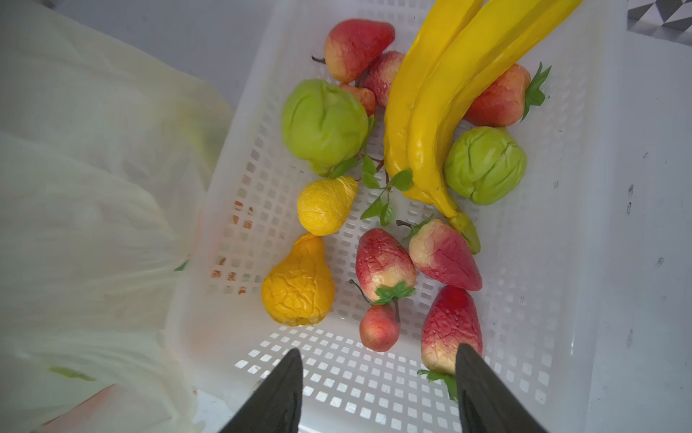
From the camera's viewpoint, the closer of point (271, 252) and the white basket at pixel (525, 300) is the white basket at pixel (525, 300).
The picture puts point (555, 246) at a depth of 17 cm.
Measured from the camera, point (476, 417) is 7 cm away.
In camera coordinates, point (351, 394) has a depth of 17 cm.
